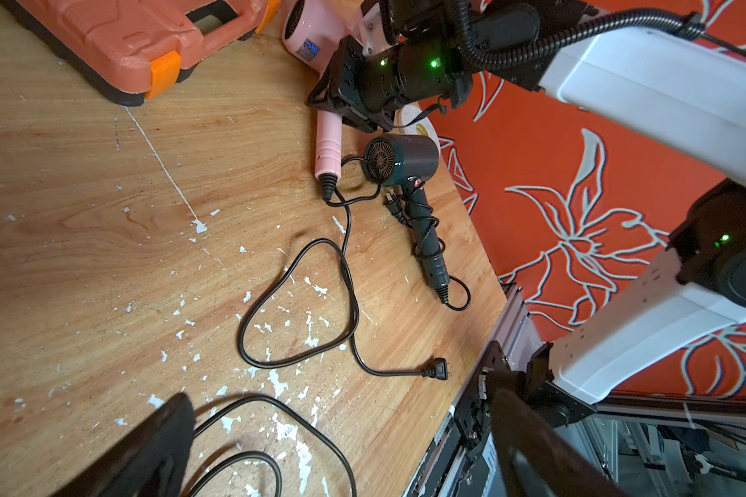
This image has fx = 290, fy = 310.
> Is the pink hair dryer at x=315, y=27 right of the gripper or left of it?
left
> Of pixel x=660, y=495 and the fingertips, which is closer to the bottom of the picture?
pixel x=660, y=495
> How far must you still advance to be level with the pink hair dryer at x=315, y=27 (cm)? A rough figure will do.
40 cm
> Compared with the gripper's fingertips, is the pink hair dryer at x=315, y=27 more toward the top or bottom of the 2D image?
top
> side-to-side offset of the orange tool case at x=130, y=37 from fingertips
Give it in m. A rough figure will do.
0.16 m to the left
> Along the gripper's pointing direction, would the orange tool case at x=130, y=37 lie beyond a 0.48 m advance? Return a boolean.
false
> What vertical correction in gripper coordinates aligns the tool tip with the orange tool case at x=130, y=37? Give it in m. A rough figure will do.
0.12 m up
